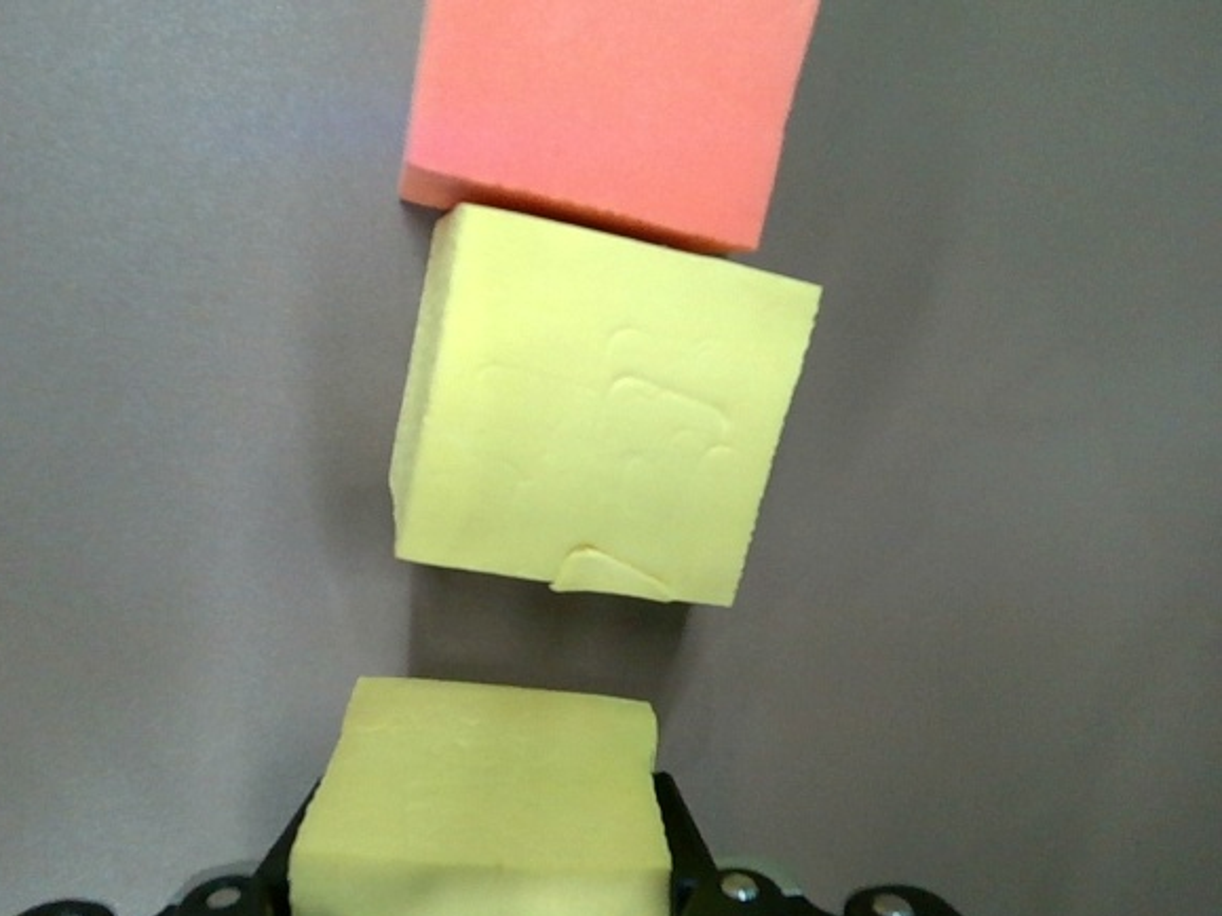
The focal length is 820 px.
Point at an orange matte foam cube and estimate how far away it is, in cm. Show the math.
Position in the image: (627, 117)
Endpoints: (416, 75), (783, 129)
Apparent span = √((783 − 416)² + (129 − 75)²) = 371 px
True span ≈ 5.8 cm
Distance from the camera = focal length × true span ÷ apparent span = 820 × 5.8 ÷ 371 = 12.8 cm
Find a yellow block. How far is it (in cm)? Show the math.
Position in the image: (478, 864)
Endpoints: (296, 845), (665, 845)
Apparent span = 665 − 296 = 369 px
True span ≈ 5.3 cm
Distance from the camera = focal length × true span ÷ apparent span = 820 × 5.3 ÷ 369 = 11.8 cm
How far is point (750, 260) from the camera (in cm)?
19.4
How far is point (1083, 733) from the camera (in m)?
0.252
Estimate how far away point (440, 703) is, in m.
0.150
